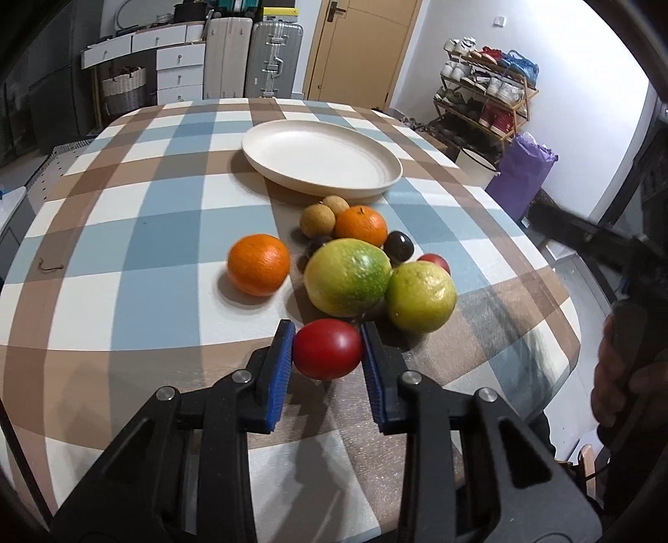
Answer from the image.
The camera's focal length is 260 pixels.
Query: If the photo is rotated 180 degrees, on which side of the dark glossy plum does the orange seen at <258, 264> appear, left or right?
Result: right
Query: Suppose the orange seen at <258, 264> leans over sideways onto the dark glossy plum. Which side of the orange seen at <258, 264> should be propped, left or right, camera's view?
Result: right
